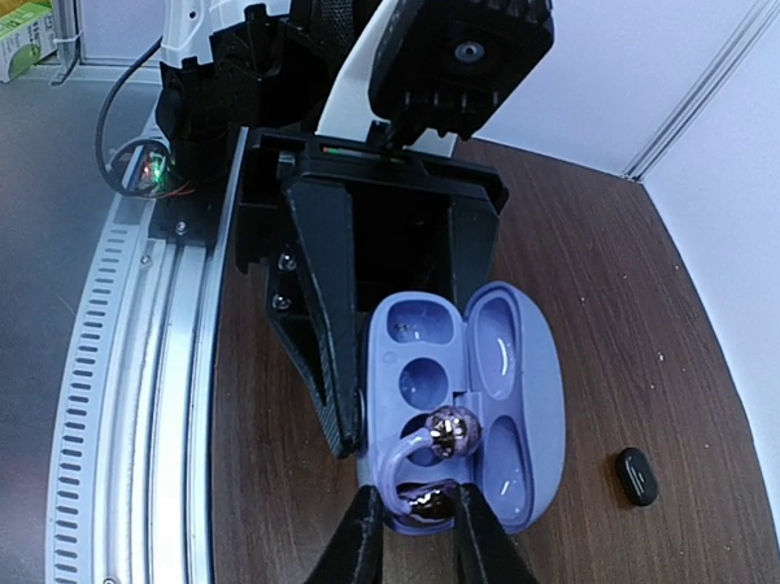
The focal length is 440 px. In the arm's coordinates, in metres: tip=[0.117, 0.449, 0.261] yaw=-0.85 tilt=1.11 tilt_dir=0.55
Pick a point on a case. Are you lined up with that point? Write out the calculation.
Case: pixel (487, 360)
Where the gripper would land, going straight down: (418, 505)
Error right in the image ≈ 0.015 m
Error up in the image ≈ 0.036 m
Image right, in the arm's axes = (cos(yaw), sin(yaw)) = (cos(-0.85), sin(-0.85)) = (0.660, -0.751)
Image up, in the arm's axes = (-sin(yaw), cos(yaw)) = (0.751, 0.660)
Move = error right × image right + error up × image up = 0.015 × (0.660, -0.751) + 0.036 × (0.751, 0.660) = (0.037, 0.012) m
New position = tip + move = (0.117, 0.449) + (0.037, 0.012) = (0.154, 0.461) m
Distance to move = √(0.037² + 0.012²) = 0.039 m
Lined up (within 0.02 m)? 0.039 ≥ 0.02, so no
